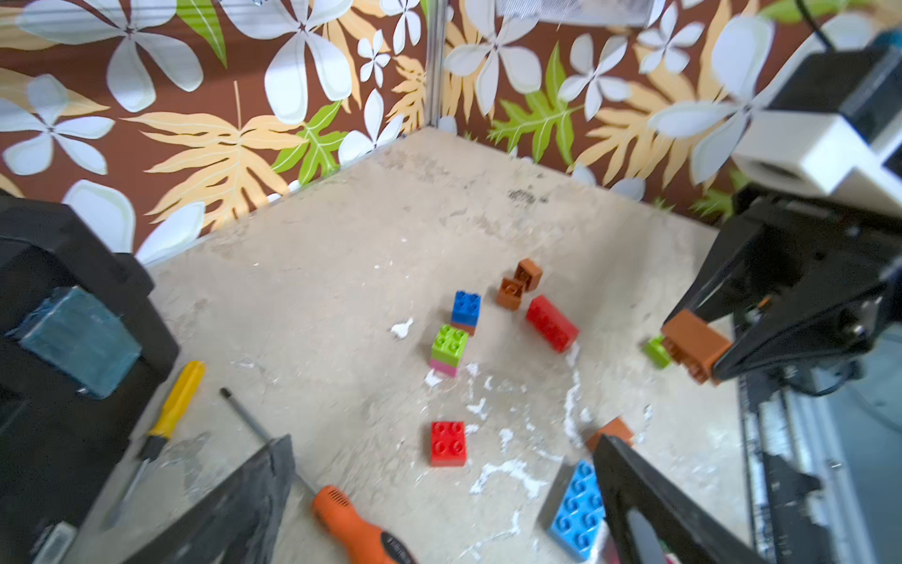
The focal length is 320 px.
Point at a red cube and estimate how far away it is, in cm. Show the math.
Position in the image: (449, 437)
Edge pixels: (431, 444), (465, 444)
Apparent size = 465 - 431 = 34 px
Physical size ≈ 3.1 cm
Distance from the camera = focal length · physical size / apparent size = 320 · 3.1 / 34 = 29.2 cm
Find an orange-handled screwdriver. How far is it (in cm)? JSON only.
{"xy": [371, 545], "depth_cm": 22.4}
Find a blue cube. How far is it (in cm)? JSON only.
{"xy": [574, 527], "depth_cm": 25.3}
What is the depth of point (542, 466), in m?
0.300
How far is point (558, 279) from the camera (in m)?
0.482
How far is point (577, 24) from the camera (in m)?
0.630
